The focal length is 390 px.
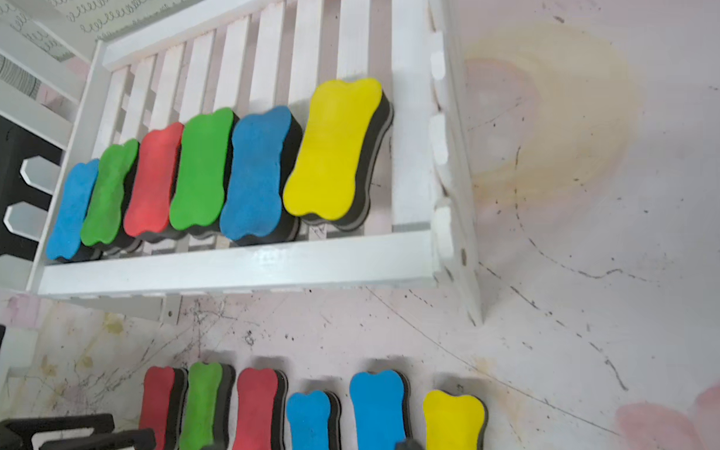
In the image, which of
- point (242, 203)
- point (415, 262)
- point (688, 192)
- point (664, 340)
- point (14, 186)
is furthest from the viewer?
point (14, 186)

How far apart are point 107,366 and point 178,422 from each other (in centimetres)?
12.9

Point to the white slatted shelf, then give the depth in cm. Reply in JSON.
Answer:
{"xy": [235, 267], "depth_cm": 19.9}

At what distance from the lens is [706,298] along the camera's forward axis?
257 mm

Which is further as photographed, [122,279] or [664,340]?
[664,340]

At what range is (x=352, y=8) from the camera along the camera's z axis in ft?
0.807

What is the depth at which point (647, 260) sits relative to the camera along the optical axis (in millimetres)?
273

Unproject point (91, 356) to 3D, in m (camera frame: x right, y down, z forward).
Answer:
(-0.306, 0.139, 0.402)

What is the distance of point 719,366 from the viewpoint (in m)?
0.245

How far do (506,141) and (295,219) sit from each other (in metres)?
0.202

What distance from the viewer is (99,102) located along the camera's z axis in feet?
1.015

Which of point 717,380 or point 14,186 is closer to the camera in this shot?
point 717,380

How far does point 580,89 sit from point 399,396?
0.816 ft

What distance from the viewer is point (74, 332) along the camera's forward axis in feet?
1.390

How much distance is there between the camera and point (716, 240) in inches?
10.45

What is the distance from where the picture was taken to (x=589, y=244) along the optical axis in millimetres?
286

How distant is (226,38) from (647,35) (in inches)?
11.99

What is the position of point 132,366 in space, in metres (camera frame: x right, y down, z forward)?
(-0.241, 0.139, 0.379)
